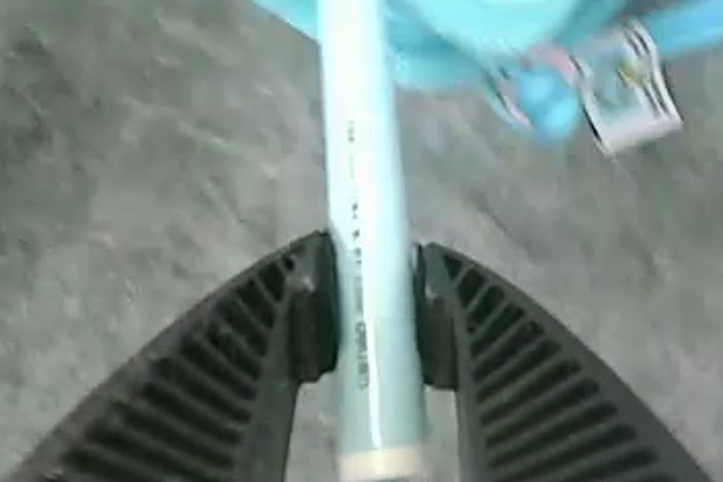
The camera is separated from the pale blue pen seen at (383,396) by 5 inches.
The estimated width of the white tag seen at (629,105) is 1 inch.
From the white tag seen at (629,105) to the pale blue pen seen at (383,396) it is 6 inches.
